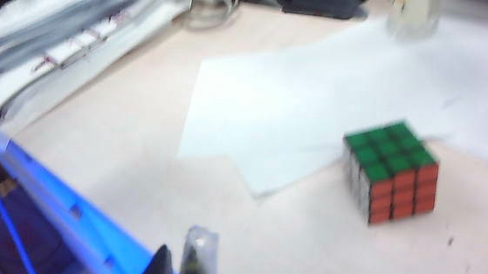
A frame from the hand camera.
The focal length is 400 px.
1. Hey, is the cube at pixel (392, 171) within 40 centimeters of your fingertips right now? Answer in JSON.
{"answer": true}
